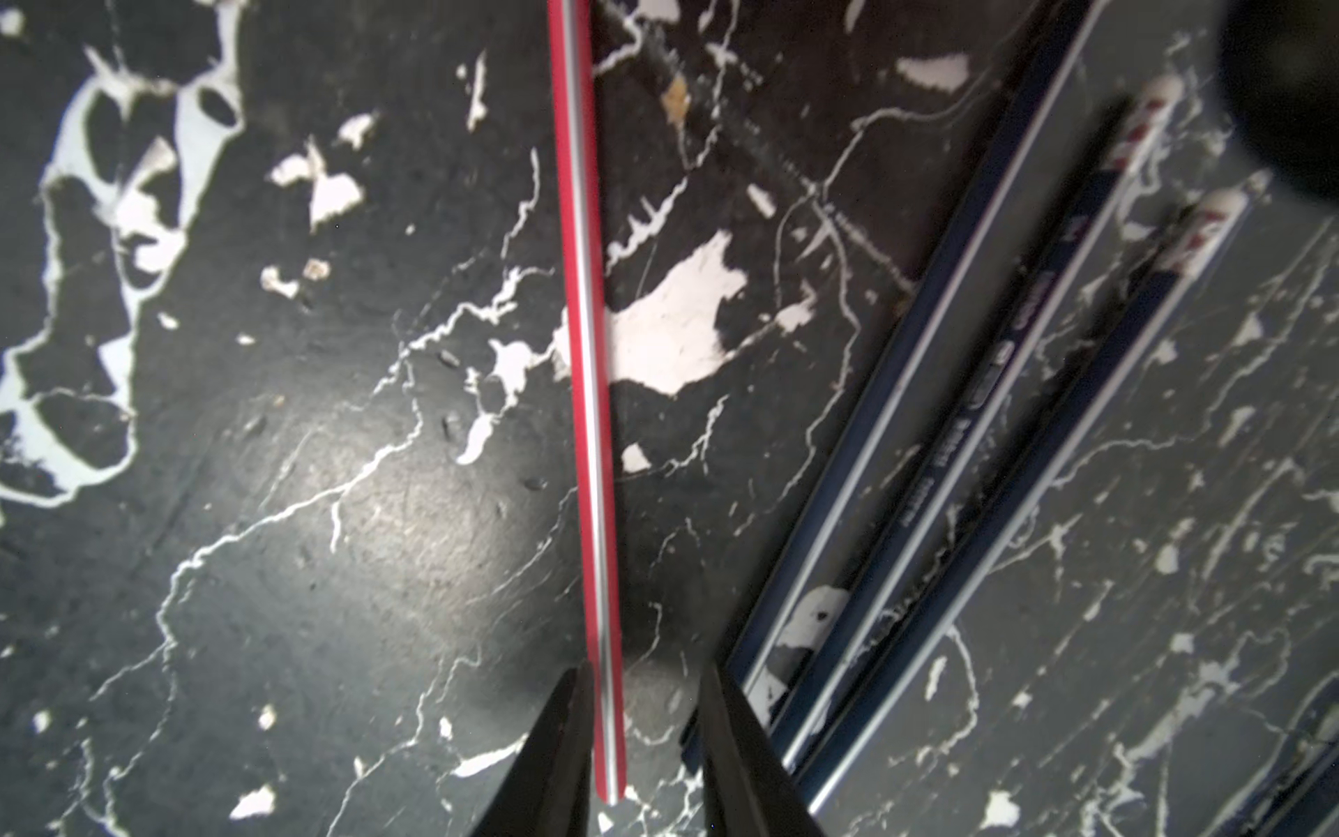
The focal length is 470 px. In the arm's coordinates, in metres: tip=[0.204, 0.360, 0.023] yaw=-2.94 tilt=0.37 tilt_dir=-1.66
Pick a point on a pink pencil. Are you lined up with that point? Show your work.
Pink pencil: pixel (597, 568)
Spot straight below the gripper: (647, 658)
Error right in the picture: about -0.011 m
Error up in the picture: about 0.022 m
Picture right, in the arm's axes = (cos(yaw), sin(yaw)) = (cos(-2.94), sin(-2.94)) = (-0.980, -0.200)
Picture up, in the arm's axes = (-sin(yaw), cos(yaw)) = (0.200, -0.980)
Move = error right * picture right + error up * picture up = -0.011 * (-0.980, -0.200) + 0.022 * (0.200, -0.980) = (0.015, -0.019) m
Goal = tip + move = (0.204, 0.360) + (0.015, -0.019) = (0.219, 0.341) m
Length of the move = sqrt(0.015^2 + (-0.019)^2) = 0.024 m
Lined up (within 0.02 m)? 0.024 >= 0.02, so no
